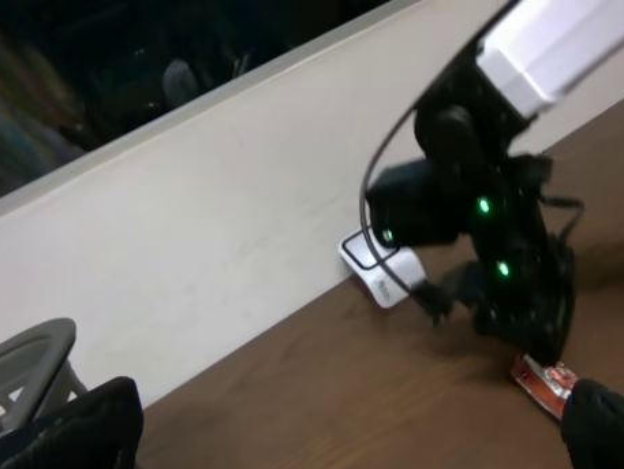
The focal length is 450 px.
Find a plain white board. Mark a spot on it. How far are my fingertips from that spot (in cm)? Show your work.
Where the fingertips would meet: pixel (344, 403), depth ≈ 9.5 cm
Plain white board: pixel (210, 260), depth ≈ 68.9 cm
Ahead = object depth − fingertip depth = 68.9 − 9.5 = 59.4 cm
Right of the fingertips ≈ -21.3 cm
Down from the fingertips ≈ -1.2 cm
Total distance = √(ahead² + right² + down²) = √(59.4² + (-21.3)² + (-1.2)²) = 63.1 cm
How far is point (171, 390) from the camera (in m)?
0.723
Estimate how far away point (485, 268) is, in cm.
34.3
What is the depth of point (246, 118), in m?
0.650
